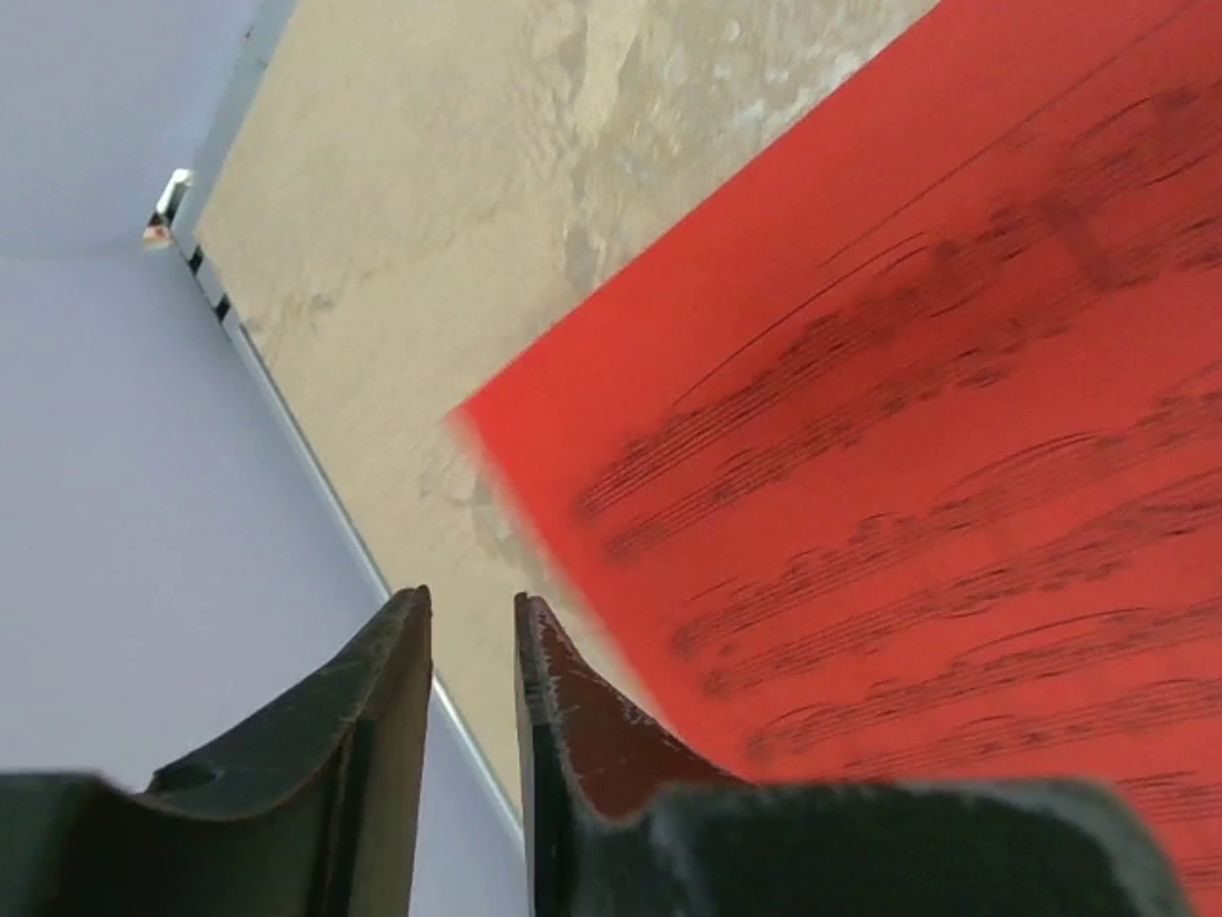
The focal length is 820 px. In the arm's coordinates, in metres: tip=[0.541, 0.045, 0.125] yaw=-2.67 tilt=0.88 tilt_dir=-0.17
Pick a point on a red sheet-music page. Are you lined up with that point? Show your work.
Red sheet-music page: pixel (898, 447)
Going straight down, the gripper lands at: (756, 458)
Offset right in the image ≈ 0.035 m
Offset up in the image ≈ 0.012 m
Image right, in the arm's axes = (cos(yaw), sin(yaw)) = (cos(-2.67), sin(-2.67)) = (-0.891, -0.454)
Image up, in the arm's axes = (-sin(yaw), cos(yaw)) = (0.454, -0.891)
Move = offset right × image right + offset up × image up = 0.035 × (-0.891, -0.454) + 0.012 × (0.454, -0.891) = (-0.026, -0.027) m
Goal = tip + move = (0.541, 0.045) + (-0.026, -0.027) = (0.515, 0.018) m
Distance to move = √((-0.026)² + (-0.027)²) = 0.037 m
Lined up (within 0.02 m)? 0.037 ≥ 0.02, so no
